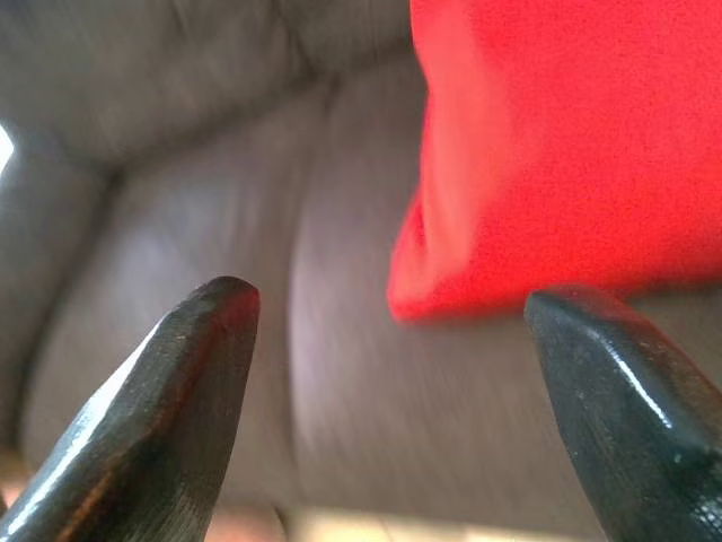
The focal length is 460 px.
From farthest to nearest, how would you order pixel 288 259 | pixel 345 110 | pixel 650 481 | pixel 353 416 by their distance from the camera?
pixel 345 110 → pixel 288 259 → pixel 353 416 → pixel 650 481

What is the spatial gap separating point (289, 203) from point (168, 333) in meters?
0.45

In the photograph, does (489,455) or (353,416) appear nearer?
(489,455)

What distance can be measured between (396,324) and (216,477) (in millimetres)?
282

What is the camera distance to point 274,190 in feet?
1.74

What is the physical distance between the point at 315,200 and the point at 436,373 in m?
0.24

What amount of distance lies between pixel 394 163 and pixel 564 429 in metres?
0.37

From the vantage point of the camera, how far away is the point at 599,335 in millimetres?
72

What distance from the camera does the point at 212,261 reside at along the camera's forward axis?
0.51m

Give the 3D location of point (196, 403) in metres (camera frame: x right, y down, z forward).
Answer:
(-0.023, 0.019, 0.063)

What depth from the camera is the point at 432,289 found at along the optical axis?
30.5 cm

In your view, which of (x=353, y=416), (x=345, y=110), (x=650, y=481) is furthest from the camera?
(x=345, y=110)

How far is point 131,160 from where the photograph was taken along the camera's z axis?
2.668 ft

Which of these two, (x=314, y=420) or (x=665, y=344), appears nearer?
(x=665, y=344)

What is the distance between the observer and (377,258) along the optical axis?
39.0 centimetres

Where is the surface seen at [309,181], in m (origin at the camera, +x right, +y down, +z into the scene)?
(-0.060, -0.098, 0.513)

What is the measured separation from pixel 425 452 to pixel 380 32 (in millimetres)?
449

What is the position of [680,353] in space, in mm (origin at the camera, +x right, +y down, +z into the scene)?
(47, 12, 67)

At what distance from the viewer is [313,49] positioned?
22.85 inches

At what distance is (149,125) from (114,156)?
0.11 metres

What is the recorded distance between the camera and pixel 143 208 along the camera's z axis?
748mm

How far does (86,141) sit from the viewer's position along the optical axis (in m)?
0.81

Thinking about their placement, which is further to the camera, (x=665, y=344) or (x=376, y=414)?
(x=376, y=414)
